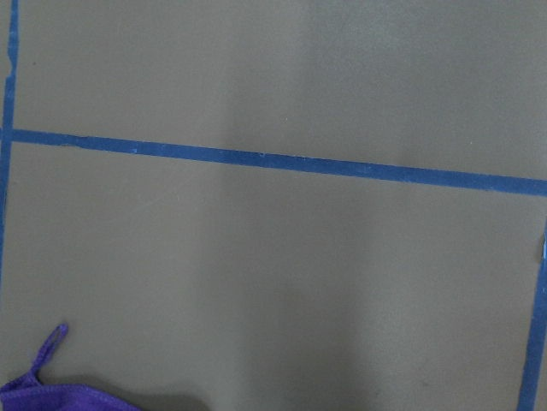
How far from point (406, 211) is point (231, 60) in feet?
0.529

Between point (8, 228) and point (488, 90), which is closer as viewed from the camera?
point (488, 90)

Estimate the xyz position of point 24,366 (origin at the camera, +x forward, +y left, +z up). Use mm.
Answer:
(324, 206, -134)

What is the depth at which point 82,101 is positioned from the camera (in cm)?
30.4

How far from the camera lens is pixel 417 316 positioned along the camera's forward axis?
0.875 ft

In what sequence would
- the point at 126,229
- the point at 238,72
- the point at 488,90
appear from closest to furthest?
the point at 488,90
the point at 238,72
the point at 126,229

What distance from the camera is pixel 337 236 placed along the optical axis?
27.4 centimetres

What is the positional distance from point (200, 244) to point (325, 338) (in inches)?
4.42

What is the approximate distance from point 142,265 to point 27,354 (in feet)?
0.424

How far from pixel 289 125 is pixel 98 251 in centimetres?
17.6

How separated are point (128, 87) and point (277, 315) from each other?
20.1cm

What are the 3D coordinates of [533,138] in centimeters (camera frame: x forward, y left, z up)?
(24.9, -16.4, 4.2)

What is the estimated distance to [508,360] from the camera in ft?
0.844

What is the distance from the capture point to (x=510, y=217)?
9.98 inches

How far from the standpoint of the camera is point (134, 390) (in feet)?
1.008

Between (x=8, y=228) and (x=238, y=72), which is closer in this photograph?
(x=238, y=72)

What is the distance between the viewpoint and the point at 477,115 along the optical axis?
25.4 cm

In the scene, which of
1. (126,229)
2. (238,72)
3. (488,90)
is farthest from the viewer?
(126,229)

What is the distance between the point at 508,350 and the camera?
0.844 feet

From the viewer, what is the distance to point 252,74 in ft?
0.917

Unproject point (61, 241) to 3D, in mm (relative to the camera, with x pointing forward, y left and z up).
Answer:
(313, 169, -30)

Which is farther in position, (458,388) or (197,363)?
(197,363)

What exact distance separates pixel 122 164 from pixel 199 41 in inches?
4.25
